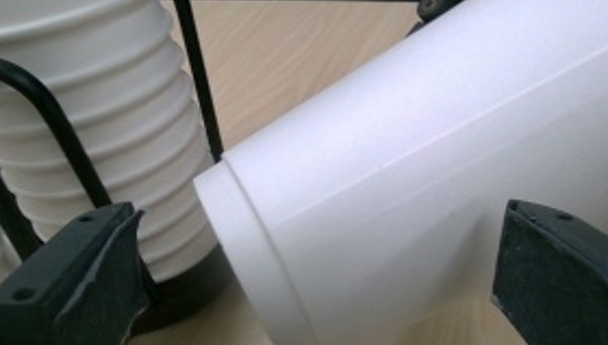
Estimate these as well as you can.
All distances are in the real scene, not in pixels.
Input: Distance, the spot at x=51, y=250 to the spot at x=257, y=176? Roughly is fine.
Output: Around 5 cm.
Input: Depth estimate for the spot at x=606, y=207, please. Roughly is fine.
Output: Around 12 cm.
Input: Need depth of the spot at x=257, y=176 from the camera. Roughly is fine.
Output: Around 11 cm.
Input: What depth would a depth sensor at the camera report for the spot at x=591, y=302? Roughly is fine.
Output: Around 7 cm.
